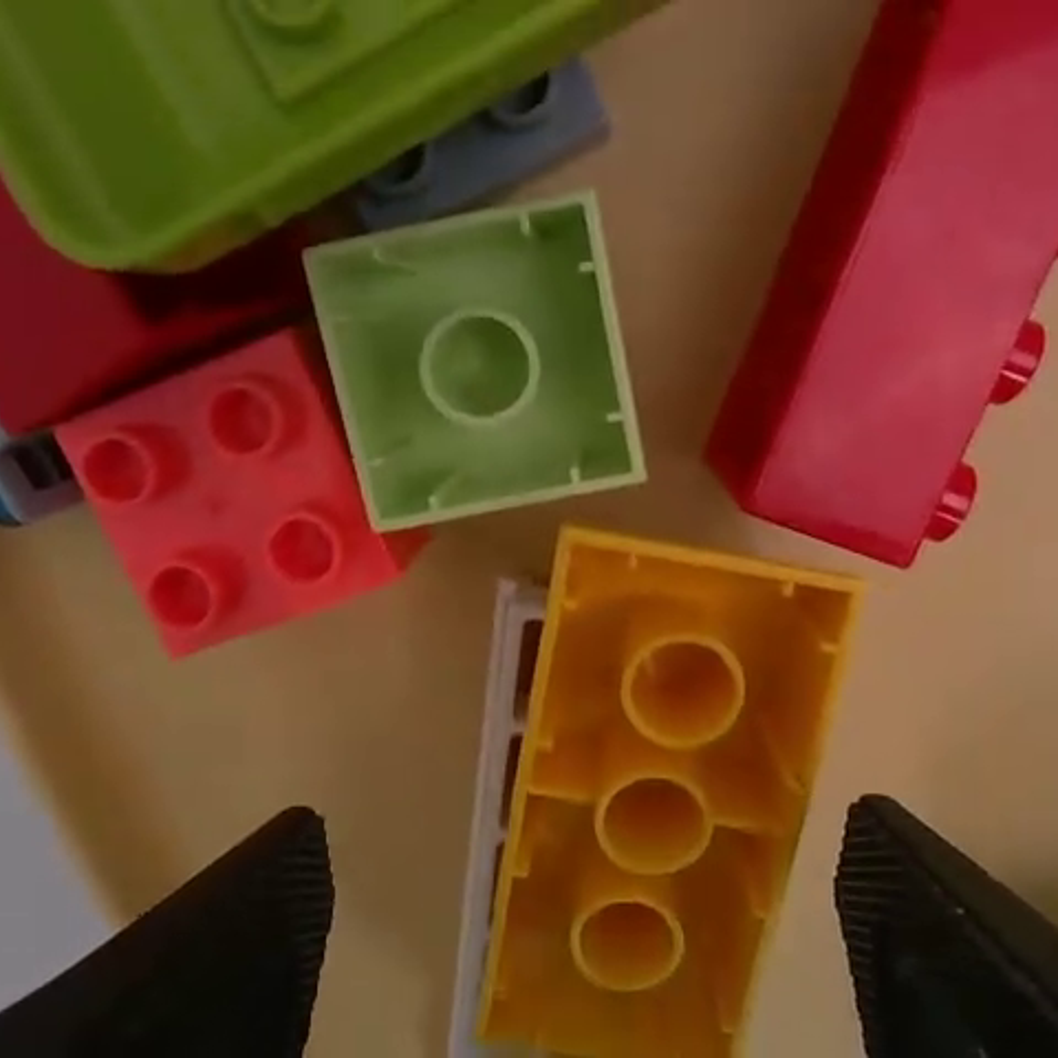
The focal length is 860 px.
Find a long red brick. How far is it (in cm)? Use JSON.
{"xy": [918, 265], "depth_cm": 8.5}
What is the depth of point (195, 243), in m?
0.07
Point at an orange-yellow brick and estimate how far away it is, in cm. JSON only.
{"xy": [653, 827], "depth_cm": 10.1}
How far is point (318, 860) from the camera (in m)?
0.09
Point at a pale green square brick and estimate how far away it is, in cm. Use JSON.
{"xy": [479, 360], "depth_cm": 10.0}
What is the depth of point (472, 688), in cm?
13.1
